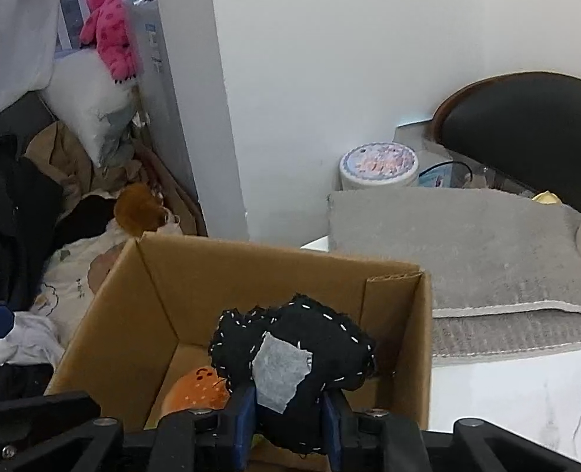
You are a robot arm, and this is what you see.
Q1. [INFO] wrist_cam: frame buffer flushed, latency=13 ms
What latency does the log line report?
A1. 13 ms

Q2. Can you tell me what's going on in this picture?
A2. A gripper is reaching over an open cardboard box with a black item with a grey patch and an orange item in it, in a cluttered room with a grey mat and a round tub nearby.

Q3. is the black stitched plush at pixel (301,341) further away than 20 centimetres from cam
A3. no

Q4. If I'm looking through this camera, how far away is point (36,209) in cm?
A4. 129.4 centimetres

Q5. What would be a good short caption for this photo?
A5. A gripper at an open box in a cluttered room.

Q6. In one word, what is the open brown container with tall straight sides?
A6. Box

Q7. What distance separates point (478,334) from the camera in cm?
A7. 27.7 centimetres

